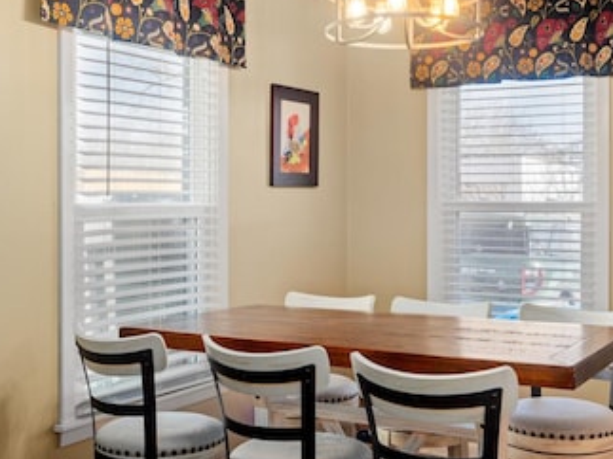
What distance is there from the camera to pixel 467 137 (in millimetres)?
4598

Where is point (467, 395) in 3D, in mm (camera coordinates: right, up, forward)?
(386, -396, 2108)

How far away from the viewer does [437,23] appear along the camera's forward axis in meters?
2.76

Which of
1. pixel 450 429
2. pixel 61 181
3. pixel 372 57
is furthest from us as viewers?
pixel 372 57

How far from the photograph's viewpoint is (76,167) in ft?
10.7

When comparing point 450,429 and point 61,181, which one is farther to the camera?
point 61,181

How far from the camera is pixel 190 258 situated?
3882 millimetres

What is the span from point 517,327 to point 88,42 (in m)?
1.87

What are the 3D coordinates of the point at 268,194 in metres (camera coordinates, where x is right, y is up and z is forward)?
(-0.18, 0.17, 4.27)

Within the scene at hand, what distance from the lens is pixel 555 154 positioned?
14.3 ft

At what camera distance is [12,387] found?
303 cm

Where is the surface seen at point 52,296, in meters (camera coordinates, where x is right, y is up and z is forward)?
(-0.90, -0.24, 3.17)

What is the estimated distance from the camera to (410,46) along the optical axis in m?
2.92

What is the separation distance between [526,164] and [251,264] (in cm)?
149

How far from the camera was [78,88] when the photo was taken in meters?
3.28

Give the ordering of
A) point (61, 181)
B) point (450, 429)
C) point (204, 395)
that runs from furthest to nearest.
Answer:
point (204, 395) > point (61, 181) > point (450, 429)

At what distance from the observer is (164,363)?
2611mm

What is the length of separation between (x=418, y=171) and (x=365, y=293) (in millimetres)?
738

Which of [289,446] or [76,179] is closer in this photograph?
[289,446]

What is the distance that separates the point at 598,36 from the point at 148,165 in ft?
7.21

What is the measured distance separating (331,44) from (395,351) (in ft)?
8.67

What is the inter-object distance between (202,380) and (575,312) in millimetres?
1599
